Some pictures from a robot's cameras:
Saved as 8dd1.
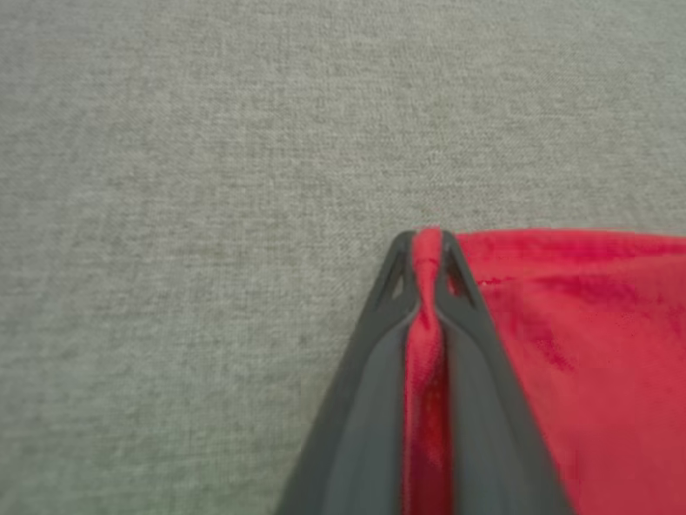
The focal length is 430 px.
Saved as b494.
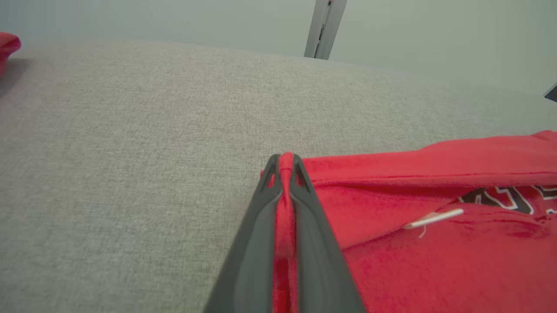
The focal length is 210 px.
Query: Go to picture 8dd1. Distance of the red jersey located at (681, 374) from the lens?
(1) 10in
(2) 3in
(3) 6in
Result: (2) 3in
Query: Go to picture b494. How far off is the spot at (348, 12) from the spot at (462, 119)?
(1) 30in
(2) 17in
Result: (2) 17in
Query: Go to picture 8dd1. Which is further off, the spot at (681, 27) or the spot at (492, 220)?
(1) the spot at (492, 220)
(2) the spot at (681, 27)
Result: (2) the spot at (681, 27)
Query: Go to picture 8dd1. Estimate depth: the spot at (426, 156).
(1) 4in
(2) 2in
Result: (1) 4in
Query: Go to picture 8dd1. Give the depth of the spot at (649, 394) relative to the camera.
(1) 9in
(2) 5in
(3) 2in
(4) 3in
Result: (4) 3in
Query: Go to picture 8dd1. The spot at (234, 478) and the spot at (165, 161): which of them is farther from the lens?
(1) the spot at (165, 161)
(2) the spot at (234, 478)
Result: (1) the spot at (165, 161)
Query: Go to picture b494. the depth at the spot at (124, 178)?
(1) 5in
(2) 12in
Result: (1) 5in
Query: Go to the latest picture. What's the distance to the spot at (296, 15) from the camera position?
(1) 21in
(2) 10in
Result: (1) 21in
